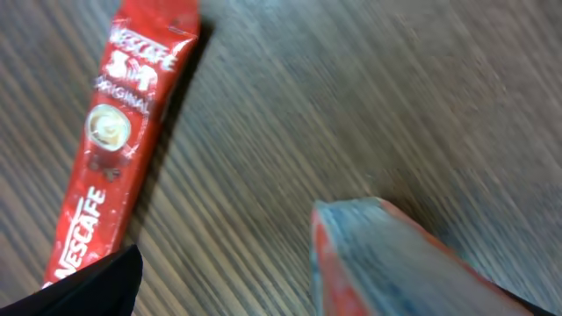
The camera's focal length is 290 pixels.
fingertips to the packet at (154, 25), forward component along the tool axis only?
Roughly 3.6 cm
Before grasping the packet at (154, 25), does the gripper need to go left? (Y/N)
Y
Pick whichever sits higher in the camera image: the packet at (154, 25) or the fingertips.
The packet at (154, 25)
